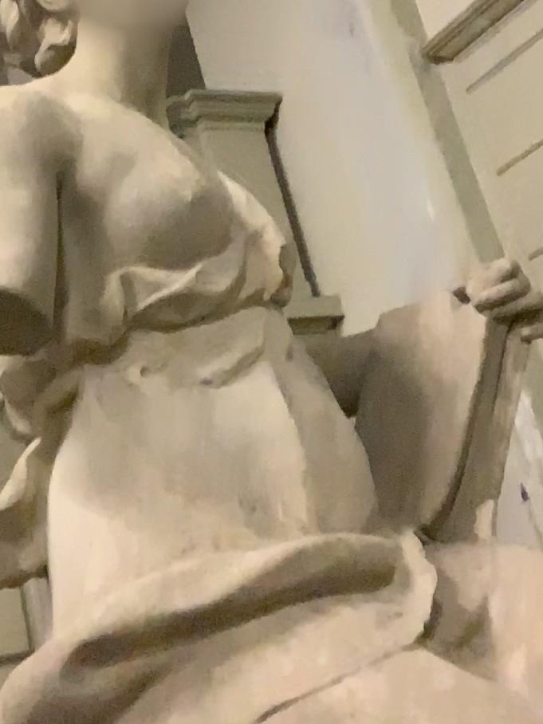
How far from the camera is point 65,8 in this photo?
2.56 metres

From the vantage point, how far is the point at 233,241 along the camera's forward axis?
230 cm

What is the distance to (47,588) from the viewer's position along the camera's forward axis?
2.09m

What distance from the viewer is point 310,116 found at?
4.84 m

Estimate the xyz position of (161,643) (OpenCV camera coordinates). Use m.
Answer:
(-0.17, 0.42, 1.95)

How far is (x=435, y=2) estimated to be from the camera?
4.84 metres

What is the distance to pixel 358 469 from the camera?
2361mm

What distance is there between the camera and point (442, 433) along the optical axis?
2.51 metres

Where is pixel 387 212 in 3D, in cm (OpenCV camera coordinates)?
(43, -54, 466)

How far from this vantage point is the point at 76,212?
7.40 ft

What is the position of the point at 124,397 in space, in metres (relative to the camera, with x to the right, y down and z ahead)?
(-0.25, 0.06, 2.23)

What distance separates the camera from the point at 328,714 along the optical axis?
5.96ft

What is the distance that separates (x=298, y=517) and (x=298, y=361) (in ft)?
1.13
